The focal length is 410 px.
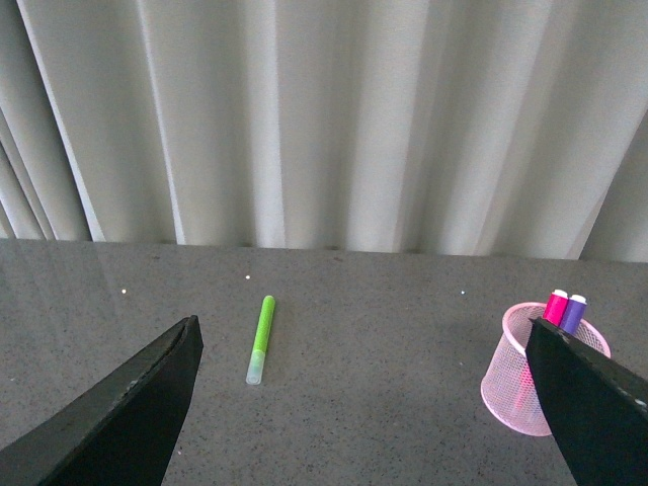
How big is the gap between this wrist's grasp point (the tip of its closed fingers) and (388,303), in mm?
458

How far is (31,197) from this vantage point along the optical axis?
2.006 feet

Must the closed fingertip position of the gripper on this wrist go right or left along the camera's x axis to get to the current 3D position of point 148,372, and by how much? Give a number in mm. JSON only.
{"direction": "left", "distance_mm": 42}

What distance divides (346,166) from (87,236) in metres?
0.444

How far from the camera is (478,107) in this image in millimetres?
546

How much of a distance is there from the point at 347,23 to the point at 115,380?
52.0cm

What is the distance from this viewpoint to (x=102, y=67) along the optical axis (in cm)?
52.1

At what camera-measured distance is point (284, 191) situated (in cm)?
58.9

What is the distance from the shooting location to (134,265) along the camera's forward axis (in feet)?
1.968

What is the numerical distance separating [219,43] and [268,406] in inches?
17.34

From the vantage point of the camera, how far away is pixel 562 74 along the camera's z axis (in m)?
0.533

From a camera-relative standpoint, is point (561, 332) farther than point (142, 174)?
No

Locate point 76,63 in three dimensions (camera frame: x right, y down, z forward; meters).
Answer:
(-0.311, -0.233, 0.502)

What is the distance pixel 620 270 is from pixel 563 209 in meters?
0.150

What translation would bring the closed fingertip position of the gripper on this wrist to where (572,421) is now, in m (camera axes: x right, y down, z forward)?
(0.043, 0.015, -0.018)

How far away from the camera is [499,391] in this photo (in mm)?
393

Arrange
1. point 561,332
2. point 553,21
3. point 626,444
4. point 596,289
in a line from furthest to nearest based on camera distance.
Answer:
point 596,289 → point 553,21 → point 561,332 → point 626,444

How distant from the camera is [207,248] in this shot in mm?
647

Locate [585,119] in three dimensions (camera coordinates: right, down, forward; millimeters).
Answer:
(362, -178, 553)

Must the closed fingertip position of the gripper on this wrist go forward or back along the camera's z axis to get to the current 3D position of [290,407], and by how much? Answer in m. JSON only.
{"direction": "forward", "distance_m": 0.300}

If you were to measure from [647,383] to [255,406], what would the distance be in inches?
14.72

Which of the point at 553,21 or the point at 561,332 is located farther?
the point at 553,21

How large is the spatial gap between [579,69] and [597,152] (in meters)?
0.119

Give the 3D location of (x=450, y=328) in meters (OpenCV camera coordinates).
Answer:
(0.160, 0.102, 0.512)

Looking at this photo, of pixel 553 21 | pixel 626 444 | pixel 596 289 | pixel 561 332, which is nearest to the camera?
pixel 626 444

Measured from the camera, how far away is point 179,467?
34.6 centimetres
